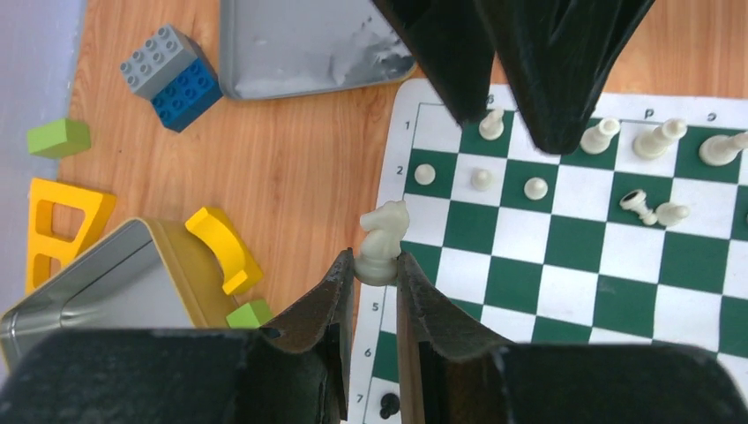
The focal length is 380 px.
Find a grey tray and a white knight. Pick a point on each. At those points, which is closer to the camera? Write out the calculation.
Grey tray: pixel (309, 44), depth: about 33.8 cm
White knight: pixel (381, 243), depth: about 13.5 cm
Depths: 13.5 < 33.8
Closer: white knight
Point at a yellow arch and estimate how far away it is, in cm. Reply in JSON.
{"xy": [225, 247], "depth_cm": 33.1}
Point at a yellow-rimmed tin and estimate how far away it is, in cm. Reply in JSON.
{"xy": [115, 283], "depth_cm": 37.2}
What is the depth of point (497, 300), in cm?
28.1
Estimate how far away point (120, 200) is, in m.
0.378
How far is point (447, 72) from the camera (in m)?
0.144
